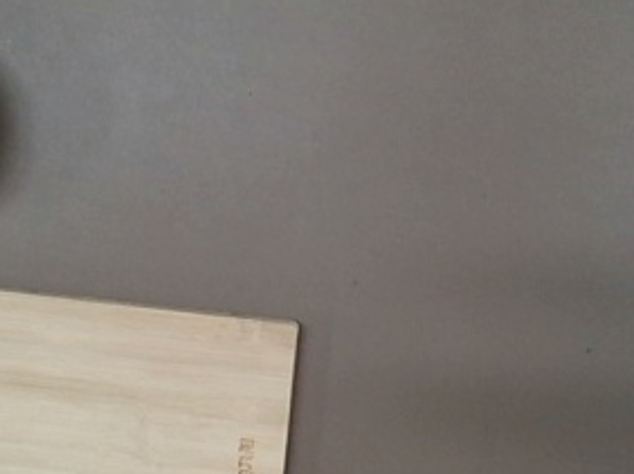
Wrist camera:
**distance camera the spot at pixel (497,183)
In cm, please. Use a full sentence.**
The distance between the lens and the spot at pixel (497,183) is 59 cm.

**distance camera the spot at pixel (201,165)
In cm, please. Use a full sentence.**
The distance between the lens and the spot at pixel (201,165) is 60 cm.

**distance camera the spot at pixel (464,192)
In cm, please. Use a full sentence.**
The distance between the lens and the spot at pixel (464,192) is 59 cm.

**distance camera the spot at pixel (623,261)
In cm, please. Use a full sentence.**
The distance between the lens and the spot at pixel (623,261) is 59 cm.

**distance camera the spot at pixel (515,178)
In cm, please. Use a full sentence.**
The distance between the lens and the spot at pixel (515,178) is 59 cm.

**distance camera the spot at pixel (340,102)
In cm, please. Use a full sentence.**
The distance between the lens and the spot at pixel (340,102) is 59 cm.

